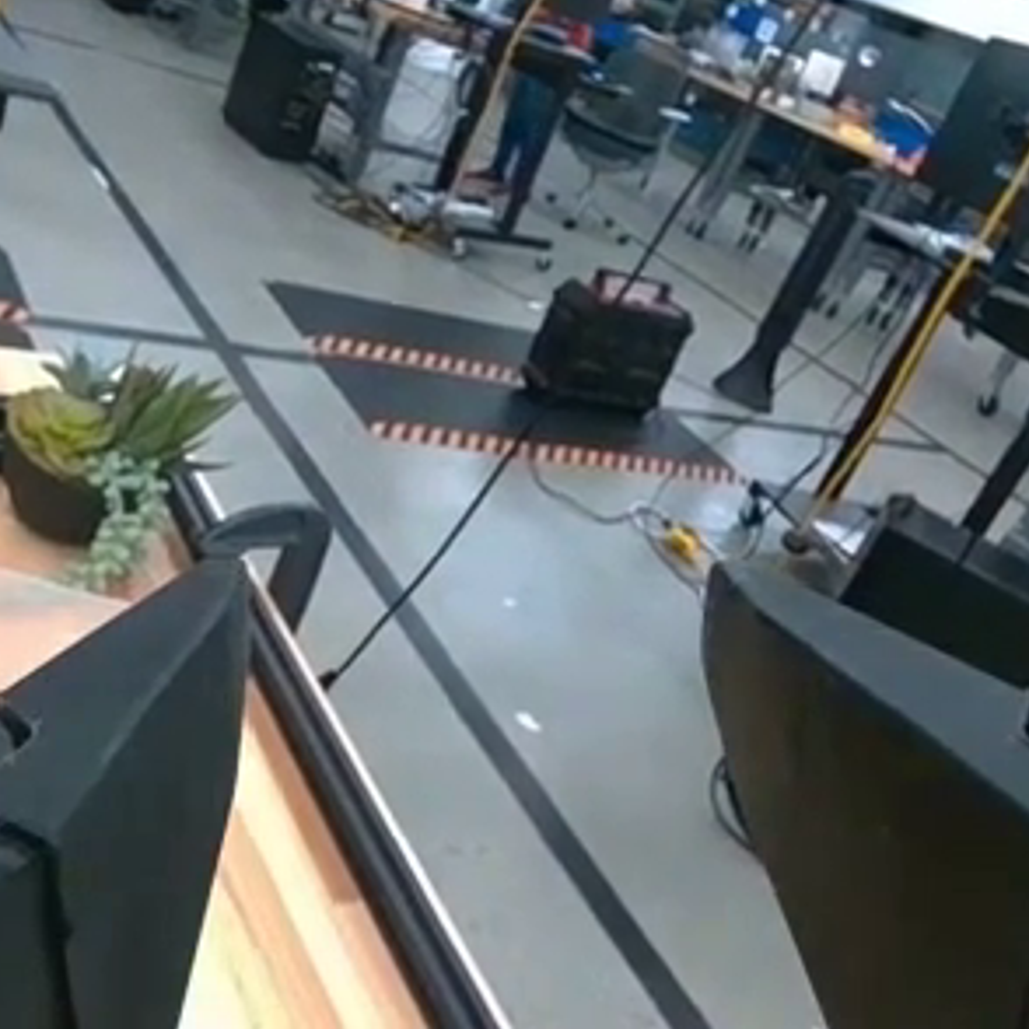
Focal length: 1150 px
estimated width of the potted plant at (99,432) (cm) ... 11.1
